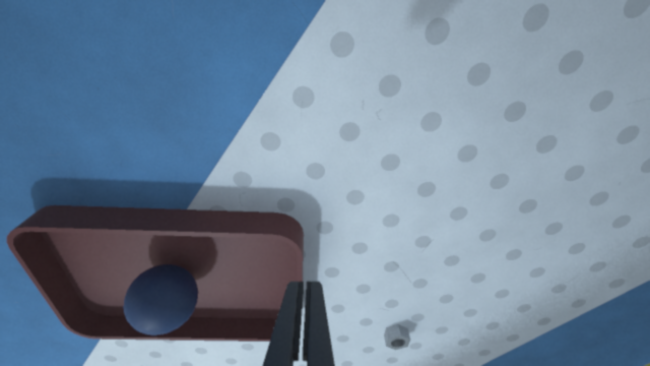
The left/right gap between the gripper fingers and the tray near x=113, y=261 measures 13.9 centimeters left.
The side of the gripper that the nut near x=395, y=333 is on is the right.
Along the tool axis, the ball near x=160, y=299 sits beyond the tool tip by 4.1 centimeters.
